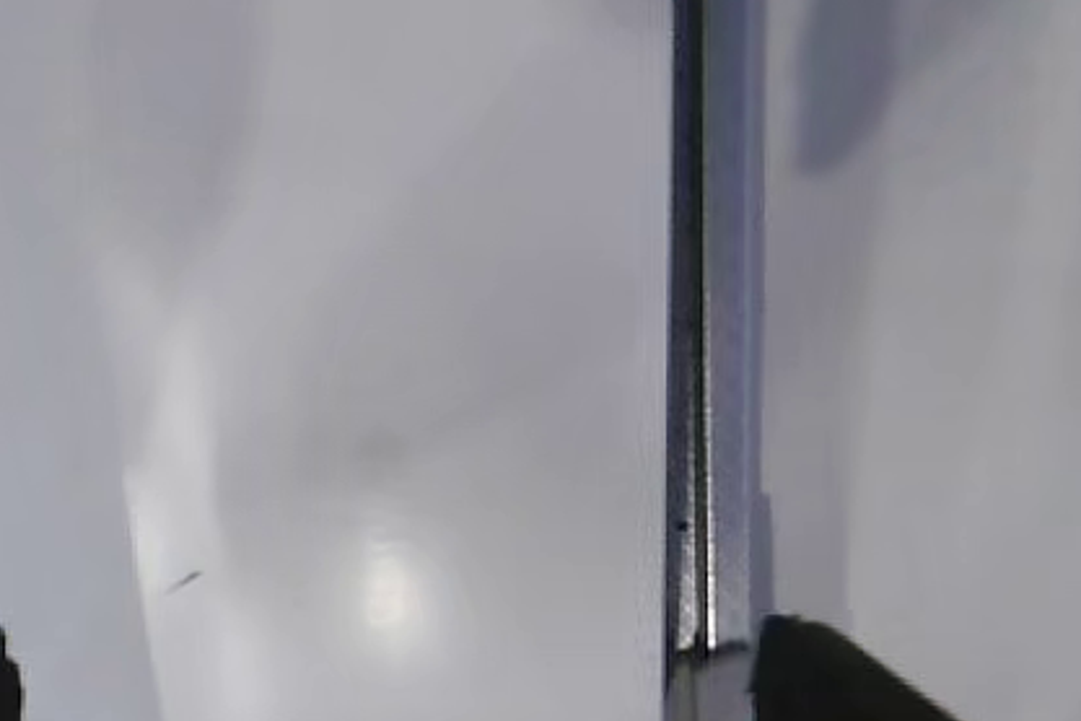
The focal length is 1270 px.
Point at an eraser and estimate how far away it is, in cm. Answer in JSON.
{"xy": [390, 385], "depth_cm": 13.4}
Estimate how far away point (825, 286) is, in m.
0.164
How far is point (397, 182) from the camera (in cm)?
12.7
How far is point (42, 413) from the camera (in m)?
0.176
